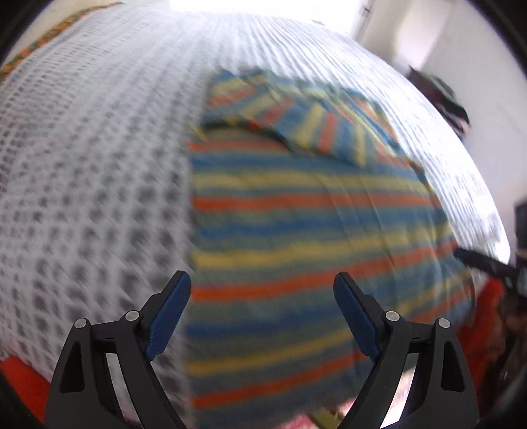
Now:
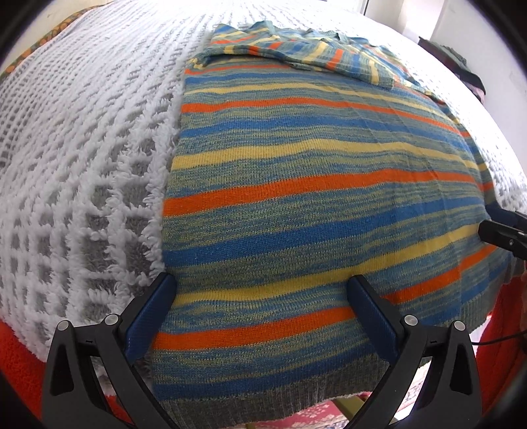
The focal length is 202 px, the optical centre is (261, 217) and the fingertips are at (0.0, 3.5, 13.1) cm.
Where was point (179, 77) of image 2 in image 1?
[182, 148]
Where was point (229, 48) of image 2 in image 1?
[230, 118]
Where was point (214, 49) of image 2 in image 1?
[215, 115]
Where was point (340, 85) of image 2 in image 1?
[327, 173]
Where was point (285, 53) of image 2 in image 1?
[282, 130]
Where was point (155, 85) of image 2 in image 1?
[159, 151]
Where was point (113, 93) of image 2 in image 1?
[115, 148]
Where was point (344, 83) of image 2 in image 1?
[331, 170]
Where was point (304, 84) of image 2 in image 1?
[296, 176]
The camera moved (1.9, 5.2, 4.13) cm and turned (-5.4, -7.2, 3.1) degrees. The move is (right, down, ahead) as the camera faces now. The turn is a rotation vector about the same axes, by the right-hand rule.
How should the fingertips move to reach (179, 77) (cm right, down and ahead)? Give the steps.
Same point in image 1: (182, 148)
Lens distortion: too large to triangulate
Depth by eye ≈ 15.7 cm
Right of the camera ≈ -8.4 cm
Down from the camera ≈ -14.2 cm
From the fingertips = (right, down, depth) − fingertips = (-8.4, -14.2, 15.7) − (0.0, 3.5, 13.1) = (-8.4, -17.7, 2.6) cm
Would the fingertips close on that exact spot? no
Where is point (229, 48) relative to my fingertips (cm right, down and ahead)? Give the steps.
Same point in image 1: (230, 118)
Lens distortion: too large to triangulate
Depth by eye ≈ 17.2 cm
Right of the camera ≈ -3.8 cm
Down from the camera ≈ -19.7 cm
From the fingertips = (right, down, depth) − fingertips = (-3.8, -19.7, 17.2) − (0.0, 3.5, 13.1) = (-3.8, -23.2, 4.1) cm
Would the fingertips close on that exact spot? no
